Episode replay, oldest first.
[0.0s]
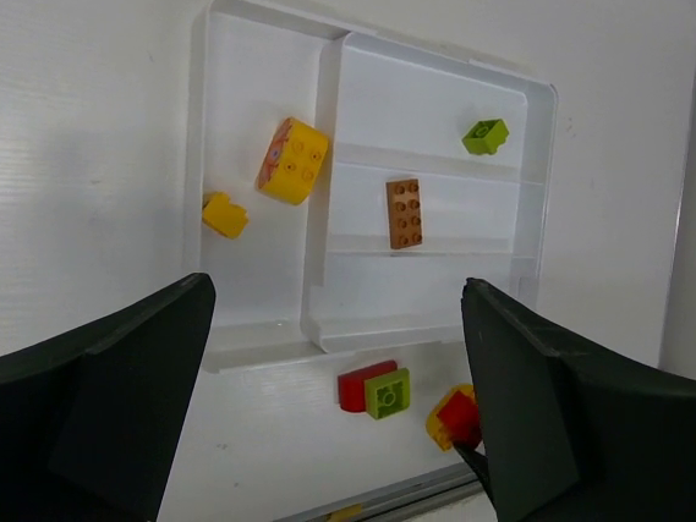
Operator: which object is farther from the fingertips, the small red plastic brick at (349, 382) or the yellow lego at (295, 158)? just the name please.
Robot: the small red plastic brick
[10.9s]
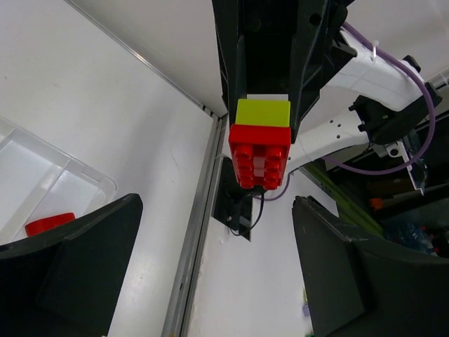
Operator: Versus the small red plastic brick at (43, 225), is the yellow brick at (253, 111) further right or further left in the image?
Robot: right
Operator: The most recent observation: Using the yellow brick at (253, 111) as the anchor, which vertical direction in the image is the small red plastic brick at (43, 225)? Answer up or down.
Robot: down
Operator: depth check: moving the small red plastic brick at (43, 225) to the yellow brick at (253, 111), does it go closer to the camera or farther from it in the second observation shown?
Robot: closer
